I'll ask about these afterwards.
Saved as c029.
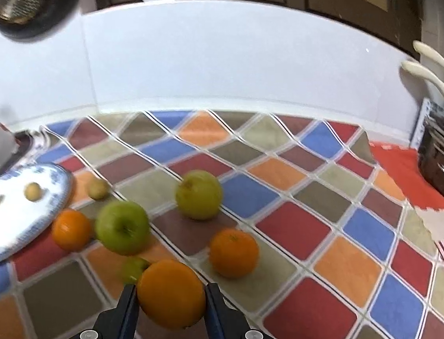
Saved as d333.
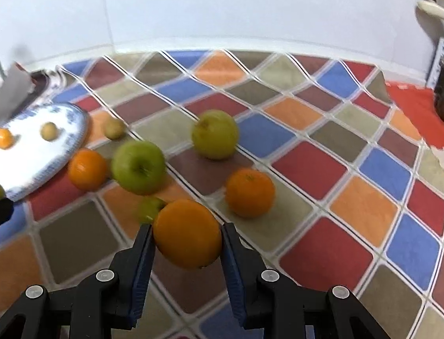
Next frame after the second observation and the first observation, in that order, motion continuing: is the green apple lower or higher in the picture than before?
Lower
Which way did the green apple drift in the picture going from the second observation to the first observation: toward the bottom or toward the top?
Toward the bottom
